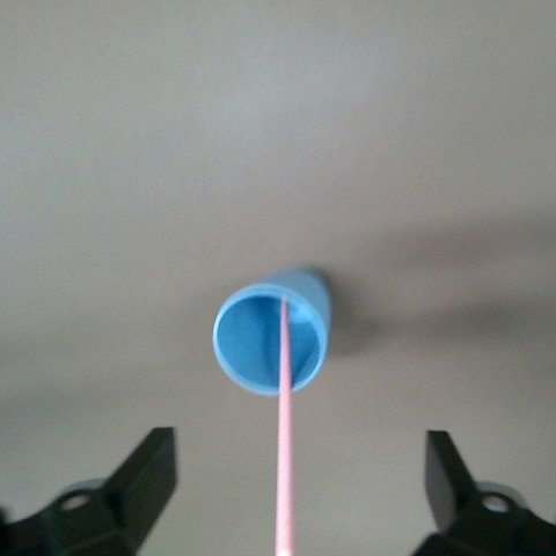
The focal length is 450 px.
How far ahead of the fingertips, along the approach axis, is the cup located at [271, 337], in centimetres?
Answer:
23.3 centimetres more.
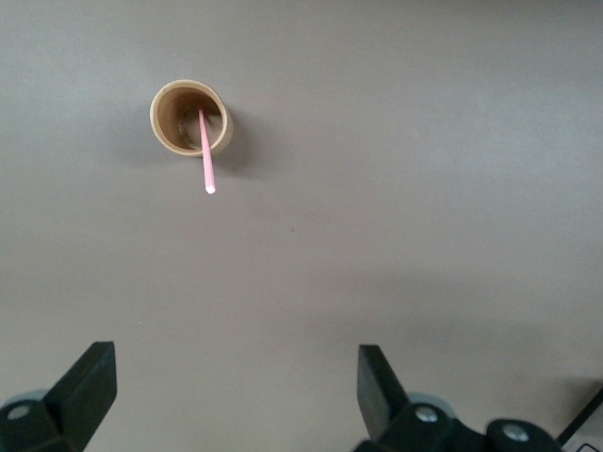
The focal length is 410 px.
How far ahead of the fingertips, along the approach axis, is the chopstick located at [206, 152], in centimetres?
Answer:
26.8 centimetres more.
